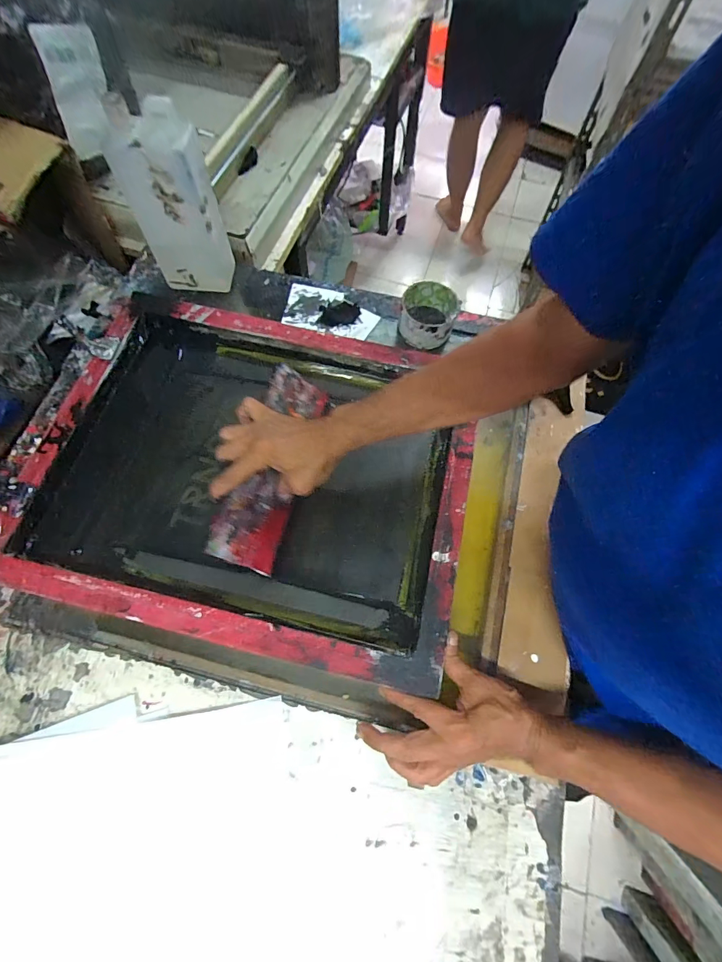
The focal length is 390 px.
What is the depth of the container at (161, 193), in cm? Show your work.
Opposite edges: (146, 96), (205, 292)
Physical size ≈ 26.0 cm
Size in pixels = sqrt((205 - 146)^2 + (292 - 96)^2) = 205 px
Depth = focal length * physical size / size in pixels = 390 * 26.0 / 205 = 49.5 cm
